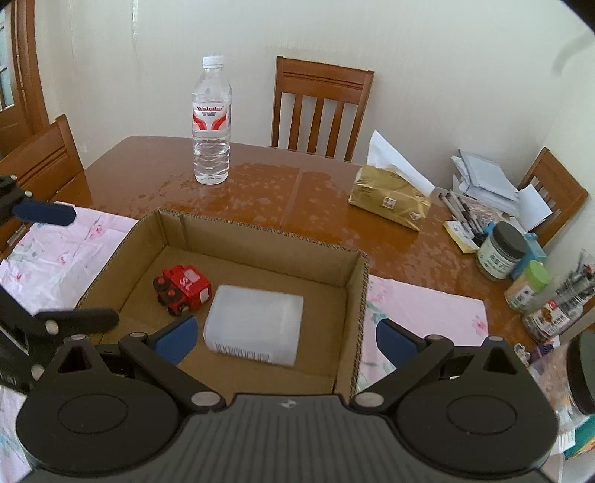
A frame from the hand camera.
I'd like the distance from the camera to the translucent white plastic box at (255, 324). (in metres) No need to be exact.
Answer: 0.23 metres.
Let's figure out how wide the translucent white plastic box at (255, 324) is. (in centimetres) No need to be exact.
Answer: Somewhere near 8 centimetres.
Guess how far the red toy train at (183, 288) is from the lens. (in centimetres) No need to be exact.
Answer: 26 centimetres from the camera.
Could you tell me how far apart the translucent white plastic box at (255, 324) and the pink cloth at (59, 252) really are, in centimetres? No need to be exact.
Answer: About 34 centimetres, straight-line.
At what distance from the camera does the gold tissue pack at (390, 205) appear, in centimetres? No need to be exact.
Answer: 42 centimetres or so.
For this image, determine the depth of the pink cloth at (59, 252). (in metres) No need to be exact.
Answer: Roughly 0.32 metres from the viewpoint.
